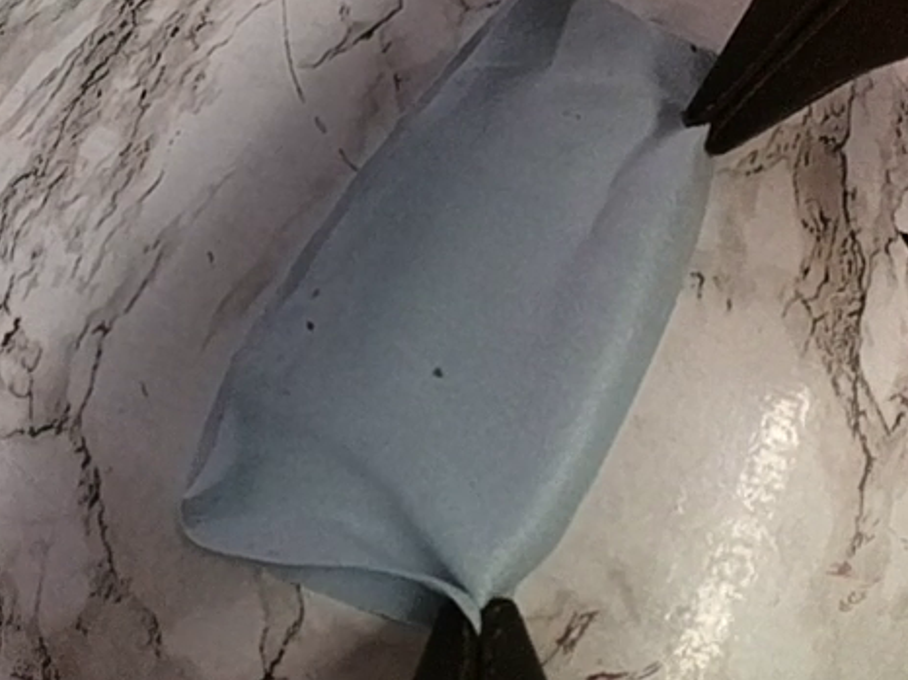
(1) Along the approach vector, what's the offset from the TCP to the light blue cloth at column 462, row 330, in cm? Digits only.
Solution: 3.6
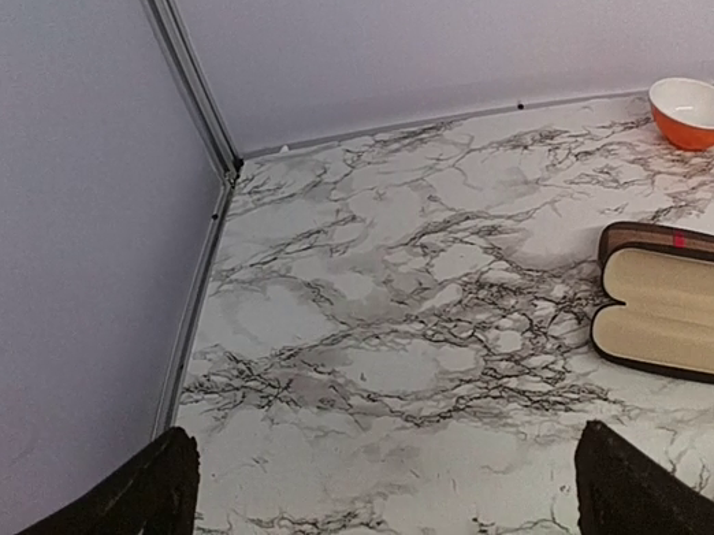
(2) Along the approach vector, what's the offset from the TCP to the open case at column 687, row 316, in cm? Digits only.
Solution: 18.9
